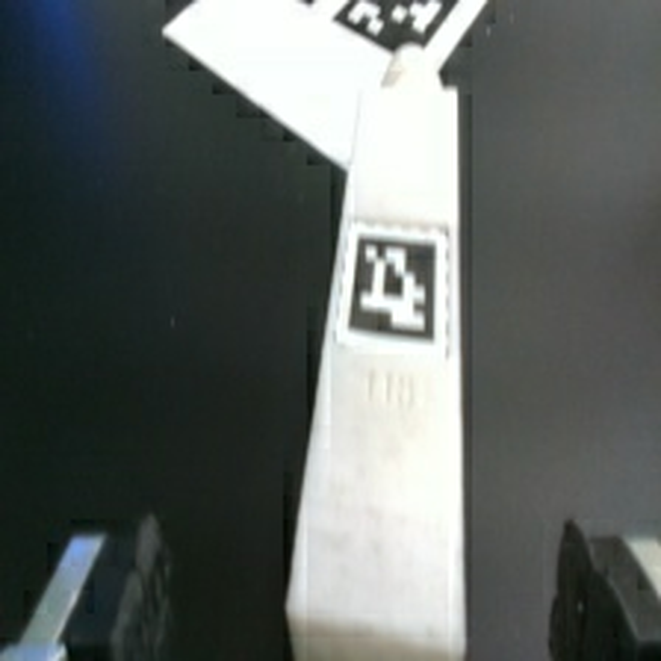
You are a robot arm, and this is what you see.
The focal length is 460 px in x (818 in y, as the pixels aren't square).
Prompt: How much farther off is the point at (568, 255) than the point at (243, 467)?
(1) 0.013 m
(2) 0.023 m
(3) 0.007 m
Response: (2)

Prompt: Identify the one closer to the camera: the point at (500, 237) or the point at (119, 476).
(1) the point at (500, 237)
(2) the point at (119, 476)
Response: (2)

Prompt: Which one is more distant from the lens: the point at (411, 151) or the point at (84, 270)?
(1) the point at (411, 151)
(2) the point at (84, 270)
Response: (2)

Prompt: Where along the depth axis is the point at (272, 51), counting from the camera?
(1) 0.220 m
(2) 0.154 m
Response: (1)

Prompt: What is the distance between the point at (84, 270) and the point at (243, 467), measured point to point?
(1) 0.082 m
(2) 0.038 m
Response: (1)

